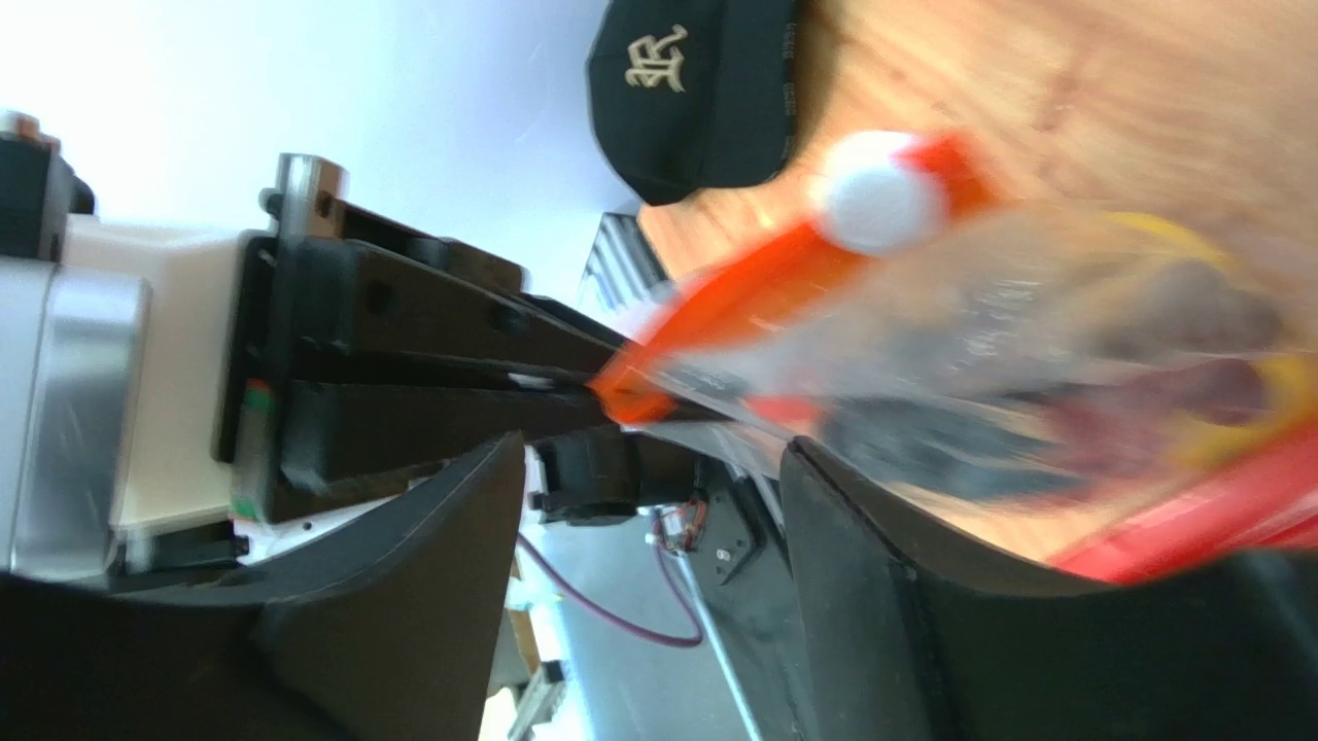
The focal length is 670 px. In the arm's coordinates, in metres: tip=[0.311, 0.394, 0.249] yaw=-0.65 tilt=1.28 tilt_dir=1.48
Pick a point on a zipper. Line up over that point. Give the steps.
Zipper: pixel (727, 302)
Where the gripper would land: (848, 438)
Offset right in the picture ≈ 0.018 m (measured parallel to the ground, though from here the point appears left of the landing spot)
Offset up in the picture ≈ 0.030 m
Picture right, in the arm's axes = (cos(yaw), sin(yaw)) = (cos(-0.65), sin(-0.65)) = (0.796, -0.605)
Picture up, in the arm's axes = (-sin(yaw), cos(yaw)) = (0.605, 0.796)
Move = offset right · picture right + offset up · picture up = 0.018 · (0.796, -0.605) + 0.030 · (0.605, 0.796) = (0.032, 0.013) m
New position = tip + move = (0.311, 0.394) + (0.032, 0.013) = (0.343, 0.407) m
Distance to move = √(0.032² + 0.013²) = 0.035 m
Lined up before the move (within 0.02 m)? 0.035 ≥ 0.02, so no
